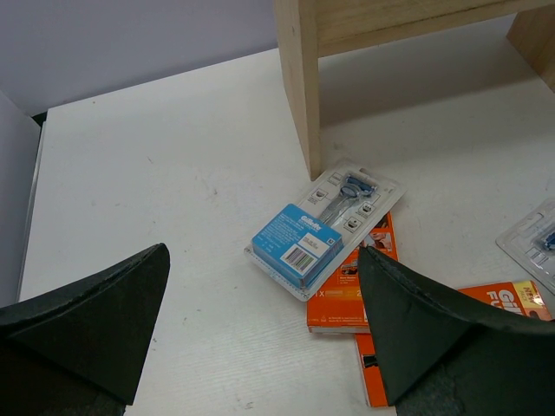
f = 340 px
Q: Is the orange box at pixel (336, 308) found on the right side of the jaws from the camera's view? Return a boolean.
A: true
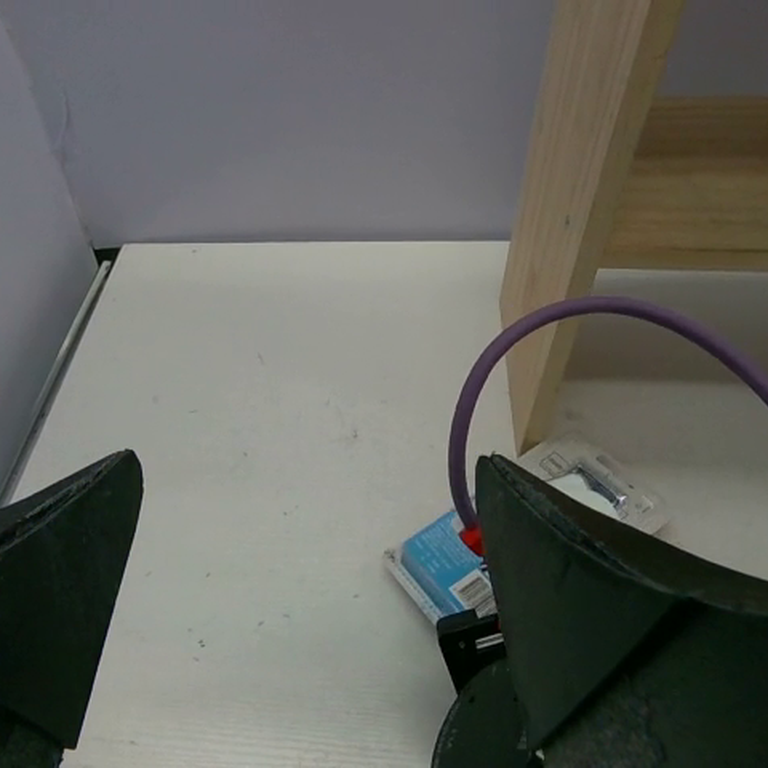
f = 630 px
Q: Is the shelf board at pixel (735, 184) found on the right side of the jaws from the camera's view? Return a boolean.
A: true
